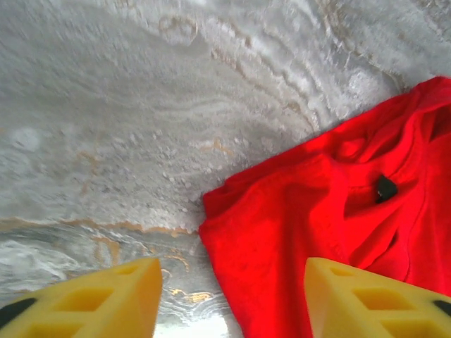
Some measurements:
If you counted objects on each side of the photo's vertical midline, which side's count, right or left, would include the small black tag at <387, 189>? Right.
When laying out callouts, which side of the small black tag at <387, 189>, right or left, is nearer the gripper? Left.
